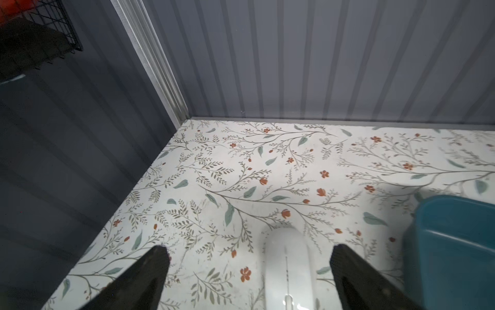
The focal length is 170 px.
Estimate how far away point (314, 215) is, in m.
0.281
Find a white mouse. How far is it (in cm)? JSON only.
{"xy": [288, 265], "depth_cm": 21.7}
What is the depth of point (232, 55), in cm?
41.1
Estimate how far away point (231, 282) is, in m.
0.240
